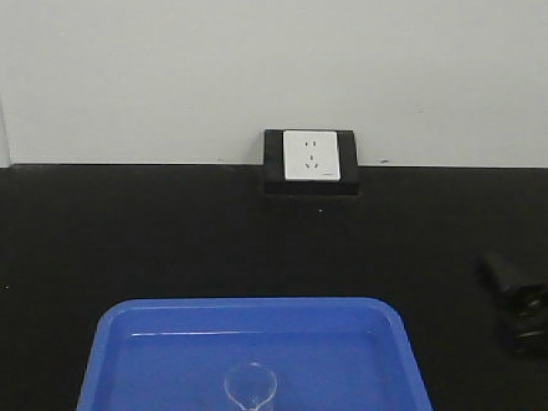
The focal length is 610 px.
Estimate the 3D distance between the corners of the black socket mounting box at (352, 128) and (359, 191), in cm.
10.9
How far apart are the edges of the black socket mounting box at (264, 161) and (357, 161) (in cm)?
14.7
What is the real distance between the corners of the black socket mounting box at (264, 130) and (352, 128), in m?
0.143
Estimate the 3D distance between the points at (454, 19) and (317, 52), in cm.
21.1
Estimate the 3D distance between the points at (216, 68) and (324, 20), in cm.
18.3
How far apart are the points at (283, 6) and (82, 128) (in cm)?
38.3
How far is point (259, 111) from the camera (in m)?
0.989
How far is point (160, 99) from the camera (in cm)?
98.3
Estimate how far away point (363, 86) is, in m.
0.964
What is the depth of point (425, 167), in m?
1.020
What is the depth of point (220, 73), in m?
0.966
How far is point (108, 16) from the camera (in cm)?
92.1
